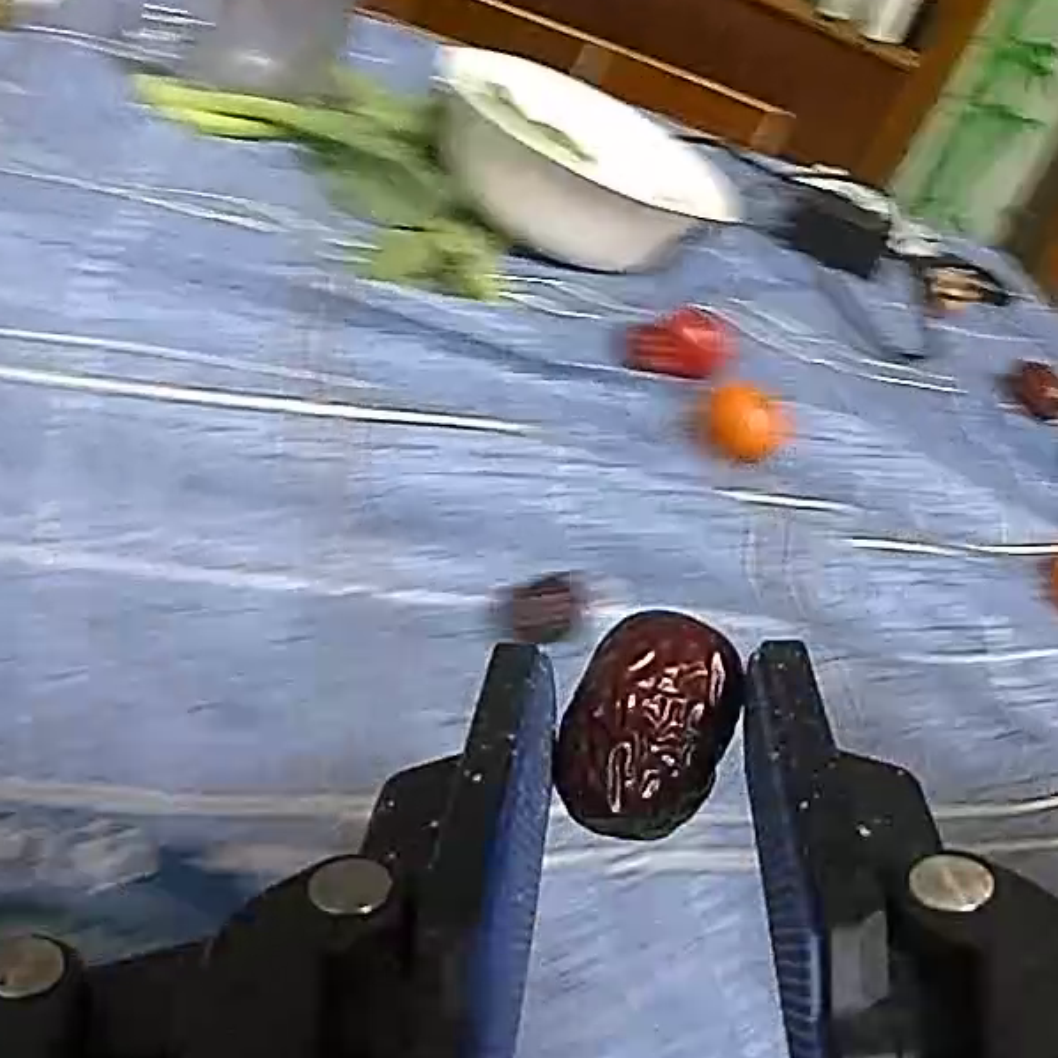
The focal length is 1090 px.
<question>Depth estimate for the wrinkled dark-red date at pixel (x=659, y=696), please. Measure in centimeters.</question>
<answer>around 11 cm</answer>
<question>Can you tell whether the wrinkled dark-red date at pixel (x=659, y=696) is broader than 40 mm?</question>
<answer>no</answer>
